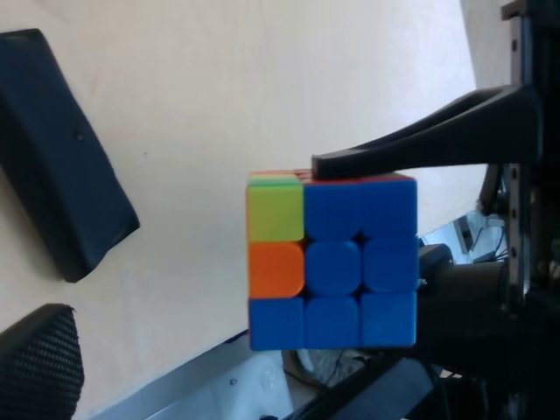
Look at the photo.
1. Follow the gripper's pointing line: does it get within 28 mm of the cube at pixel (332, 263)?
yep
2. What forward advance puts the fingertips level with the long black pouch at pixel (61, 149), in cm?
25.2 cm
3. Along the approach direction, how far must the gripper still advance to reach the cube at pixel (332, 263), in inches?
1.4 in
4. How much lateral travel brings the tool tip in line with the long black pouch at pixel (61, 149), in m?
0.149 m to the left
